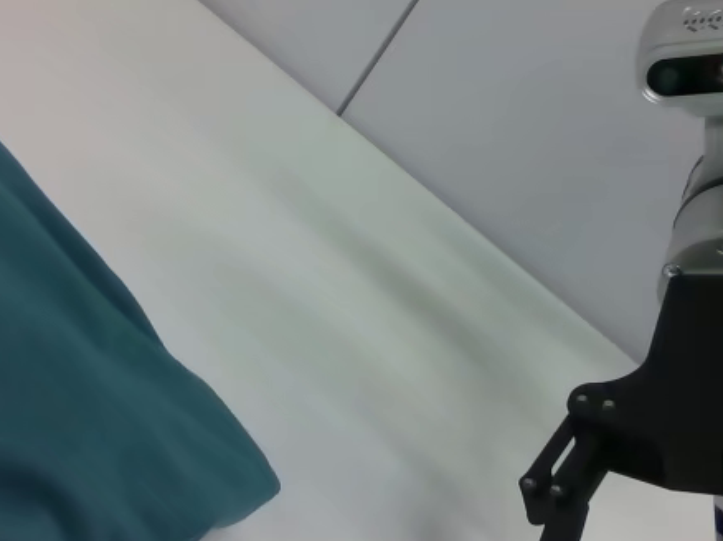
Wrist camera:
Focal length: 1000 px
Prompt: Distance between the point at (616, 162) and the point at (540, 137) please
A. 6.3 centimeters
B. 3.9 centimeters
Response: A.

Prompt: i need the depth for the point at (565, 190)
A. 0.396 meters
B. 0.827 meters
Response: B.

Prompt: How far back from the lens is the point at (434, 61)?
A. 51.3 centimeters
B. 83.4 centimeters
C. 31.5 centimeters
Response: B.

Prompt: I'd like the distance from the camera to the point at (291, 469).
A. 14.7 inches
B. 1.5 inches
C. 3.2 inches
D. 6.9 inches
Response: A.

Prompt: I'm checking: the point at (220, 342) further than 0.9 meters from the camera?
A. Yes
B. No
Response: B.

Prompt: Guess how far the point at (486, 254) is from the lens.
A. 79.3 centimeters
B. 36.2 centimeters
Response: A.

